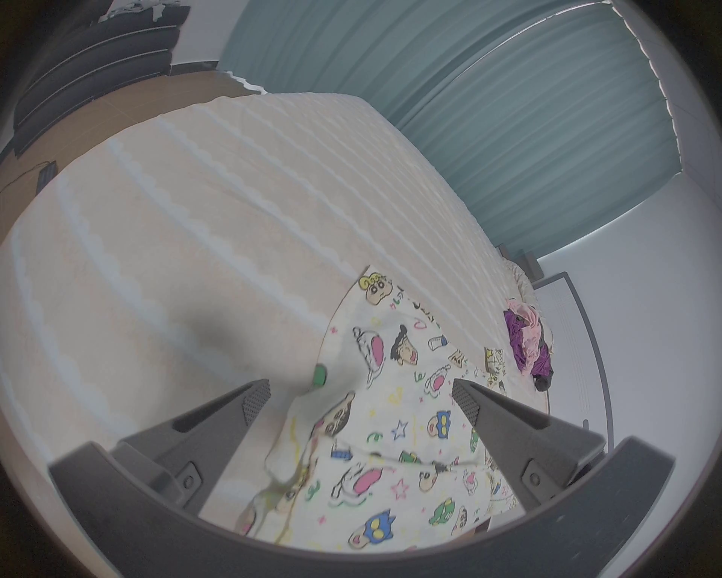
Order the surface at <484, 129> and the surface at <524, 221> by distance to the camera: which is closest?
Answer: the surface at <484, 129>
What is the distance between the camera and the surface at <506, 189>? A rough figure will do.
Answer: 1195 millimeters
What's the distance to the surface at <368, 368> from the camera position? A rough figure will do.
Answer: 191 millimeters
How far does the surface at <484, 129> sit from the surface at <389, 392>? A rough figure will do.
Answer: 1615 millimeters
